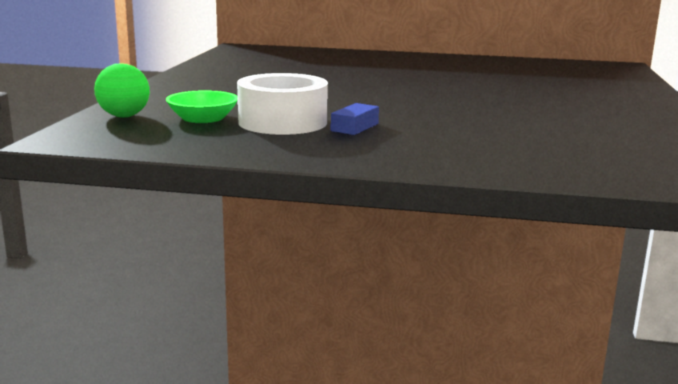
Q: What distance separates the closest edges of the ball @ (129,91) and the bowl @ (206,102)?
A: 2.1 cm
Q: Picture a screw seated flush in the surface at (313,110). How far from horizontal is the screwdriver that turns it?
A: 0°
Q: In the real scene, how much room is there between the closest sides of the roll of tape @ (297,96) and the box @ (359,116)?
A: 1.5 cm
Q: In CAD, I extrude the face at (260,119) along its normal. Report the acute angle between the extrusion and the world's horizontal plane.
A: 0°
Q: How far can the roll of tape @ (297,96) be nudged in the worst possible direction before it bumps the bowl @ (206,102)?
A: 0.4 cm
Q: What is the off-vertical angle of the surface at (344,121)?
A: 0°
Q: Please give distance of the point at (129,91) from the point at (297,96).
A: 19.6 cm
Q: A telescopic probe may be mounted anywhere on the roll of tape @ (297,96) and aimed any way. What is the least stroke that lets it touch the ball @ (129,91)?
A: 10.8 cm
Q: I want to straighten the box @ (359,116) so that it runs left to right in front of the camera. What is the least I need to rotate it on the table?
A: 61°
